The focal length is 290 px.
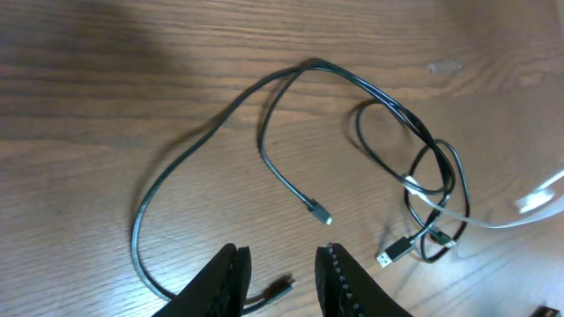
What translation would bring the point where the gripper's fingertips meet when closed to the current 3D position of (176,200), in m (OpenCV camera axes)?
(-0.081, -0.002, 0.123)

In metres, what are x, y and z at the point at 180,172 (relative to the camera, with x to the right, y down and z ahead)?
(-0.080, 0.010, 0.221)

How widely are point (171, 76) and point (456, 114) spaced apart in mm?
387

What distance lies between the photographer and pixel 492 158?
452mm

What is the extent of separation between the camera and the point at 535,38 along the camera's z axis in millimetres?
579

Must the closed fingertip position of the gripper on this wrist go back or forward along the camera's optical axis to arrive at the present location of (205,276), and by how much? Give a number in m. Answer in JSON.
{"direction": "back", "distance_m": 0.025}

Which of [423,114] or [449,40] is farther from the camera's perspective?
[449,40]

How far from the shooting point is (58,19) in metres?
0.191

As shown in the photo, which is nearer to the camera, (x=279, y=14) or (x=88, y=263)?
(x=88, y=263)

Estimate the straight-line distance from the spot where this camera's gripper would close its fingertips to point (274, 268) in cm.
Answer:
16.9

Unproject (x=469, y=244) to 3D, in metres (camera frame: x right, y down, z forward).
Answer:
(0.261, 0.121, 0.400)

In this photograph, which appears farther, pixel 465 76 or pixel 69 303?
pixel 465 76

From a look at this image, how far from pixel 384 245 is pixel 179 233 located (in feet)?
0.727

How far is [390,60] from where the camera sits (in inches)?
13.90

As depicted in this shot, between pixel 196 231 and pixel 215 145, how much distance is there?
69 millimetres

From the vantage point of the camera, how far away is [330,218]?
28.0 cm

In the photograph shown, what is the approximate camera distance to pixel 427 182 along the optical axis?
367 millimetres

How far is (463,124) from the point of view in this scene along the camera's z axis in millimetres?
421

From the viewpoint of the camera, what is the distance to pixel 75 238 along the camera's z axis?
185mm

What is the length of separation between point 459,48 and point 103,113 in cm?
48.0

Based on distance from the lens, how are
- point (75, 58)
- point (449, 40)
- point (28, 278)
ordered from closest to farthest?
point (28, 278) → point (75, 58) → point (449, 40)

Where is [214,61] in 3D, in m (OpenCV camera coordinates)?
(-0.059, -0.083, 0.242)

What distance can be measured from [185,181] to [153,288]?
79mm

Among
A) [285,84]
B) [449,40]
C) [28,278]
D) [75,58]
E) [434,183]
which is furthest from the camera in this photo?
[449,40]

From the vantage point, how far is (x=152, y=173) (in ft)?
0.694

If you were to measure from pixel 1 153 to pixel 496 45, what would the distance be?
26.01 inches

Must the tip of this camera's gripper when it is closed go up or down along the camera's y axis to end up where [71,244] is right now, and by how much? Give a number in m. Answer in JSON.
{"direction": "down", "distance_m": 0.022}
